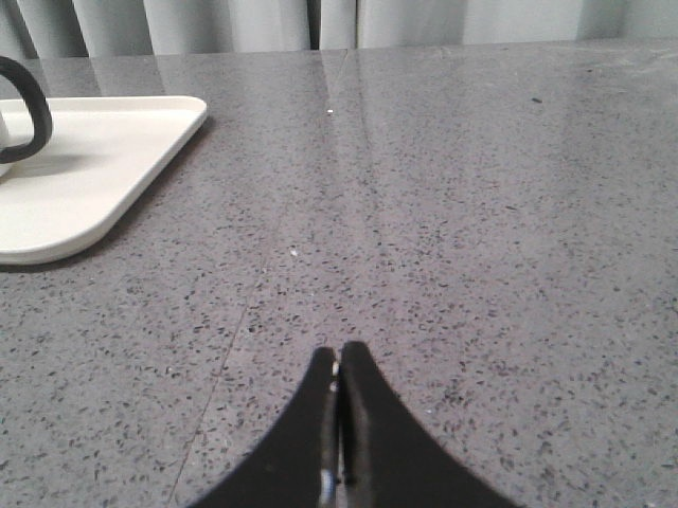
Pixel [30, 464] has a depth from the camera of 17 centimetres.
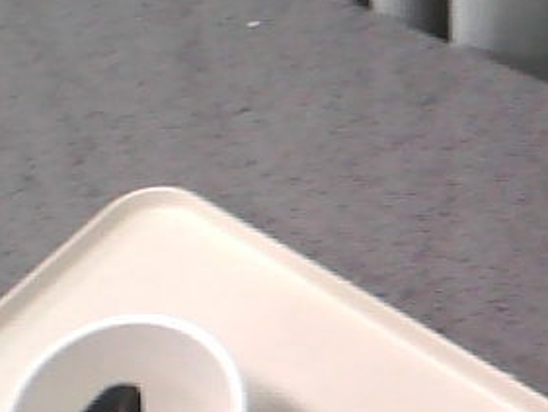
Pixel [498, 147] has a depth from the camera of 56 centimetres.
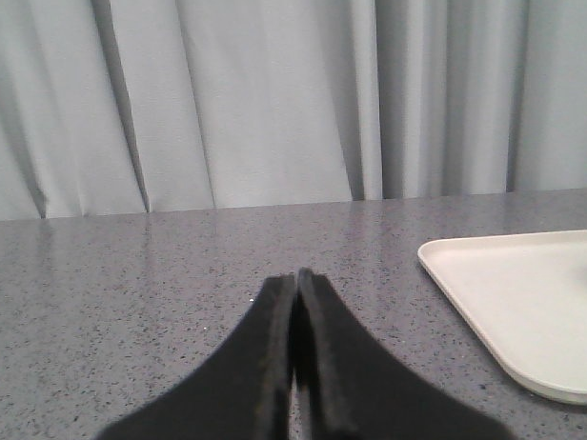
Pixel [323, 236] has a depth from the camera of 51 centimetres.
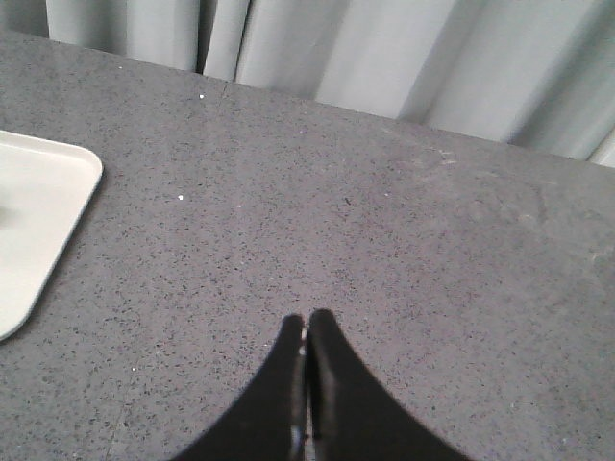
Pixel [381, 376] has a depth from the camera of 39 centimetres.
